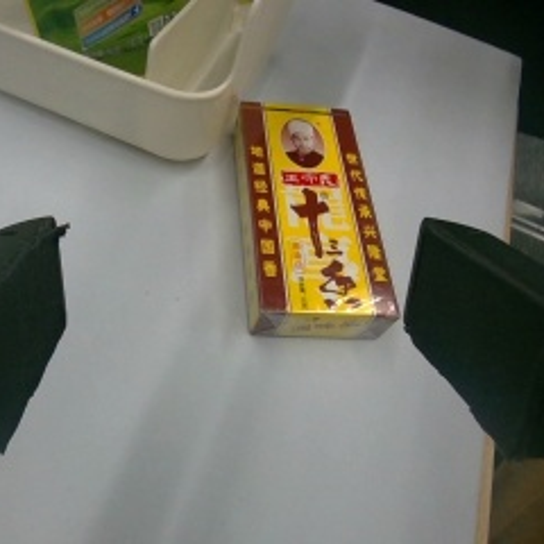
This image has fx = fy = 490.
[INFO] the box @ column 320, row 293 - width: 61mm.
